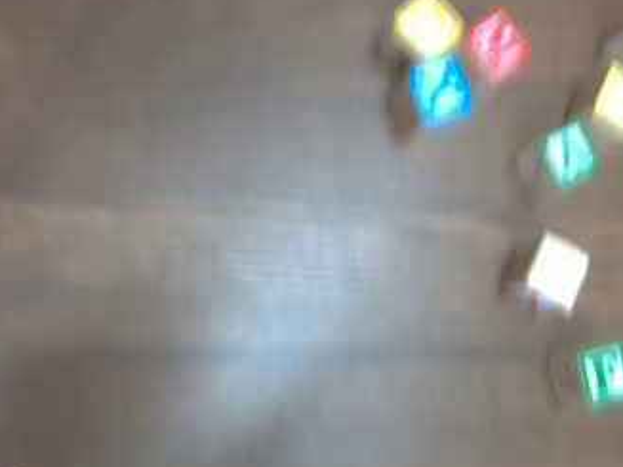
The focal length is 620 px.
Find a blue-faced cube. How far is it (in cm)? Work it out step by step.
Pixel: (444, 100)
Edge pixels: (431, 59), (452, 122)
Size in pixels = √((452 - 431)² + (122 - 59)²) = 66 px
True size ≈ 3.5 cm
Depth = focal length · true size / size in pixels = 620 · 3.5 / 66 = 32.9 cm
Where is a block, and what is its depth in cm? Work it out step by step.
Pixel: (427, 18)
Edge pixels: (404, 2), (450, 48)
Size in pixels = √((450 - 404)² + (48 - 2)²) = 65 px
True size ≈ 3.4 cm
Depth = focal length · true size / size in pixels = 620 · 3.4 / 65 = 32.4 cm
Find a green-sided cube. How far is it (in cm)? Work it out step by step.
Pixel: (608, 384)
Edge pixels: (600, 347), (613, 403)
Size in pixels = √((613 - 600)² + (403 - 347)²) = 57 px
True size ≈ 3.1 cm
Depth = focal length · true size / size in pixels = 620 · 3.1 / 57 = 33.7 cm
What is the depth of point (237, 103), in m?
0.33
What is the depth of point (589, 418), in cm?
36.3
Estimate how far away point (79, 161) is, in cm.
30.6
